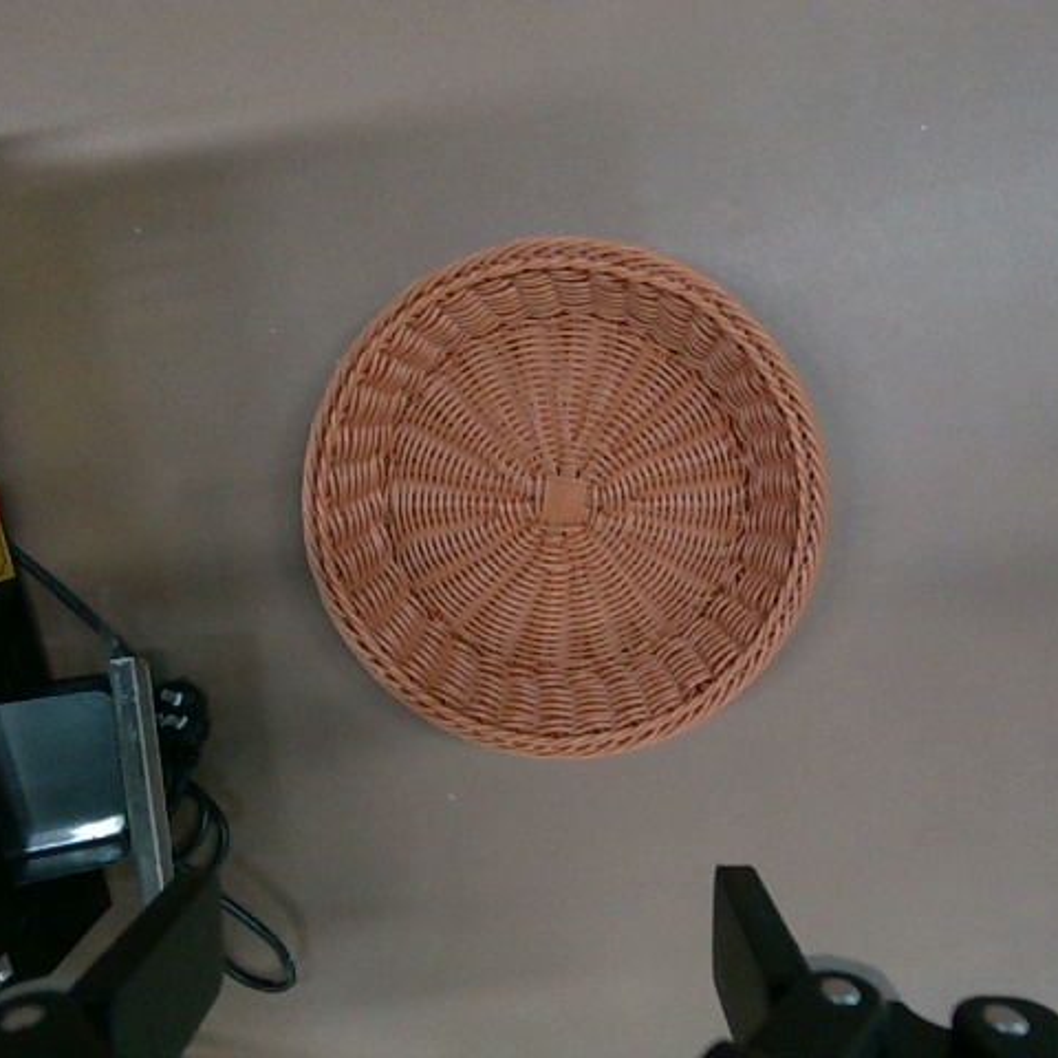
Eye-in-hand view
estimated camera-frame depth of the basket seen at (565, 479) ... 20.2 inches
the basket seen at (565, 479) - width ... 11.5 inches
